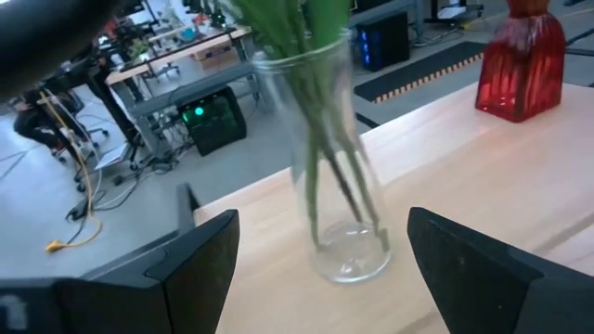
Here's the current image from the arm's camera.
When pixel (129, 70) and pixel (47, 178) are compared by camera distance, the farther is pixel (47, 178).
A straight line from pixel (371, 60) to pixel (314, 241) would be 317 cm long.
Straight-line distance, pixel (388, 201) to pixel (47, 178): 407 cm.
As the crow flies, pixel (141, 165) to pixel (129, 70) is 89 cm.
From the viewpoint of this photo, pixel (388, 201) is 25 cm away.
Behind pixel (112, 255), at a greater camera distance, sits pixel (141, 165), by 96 cm.
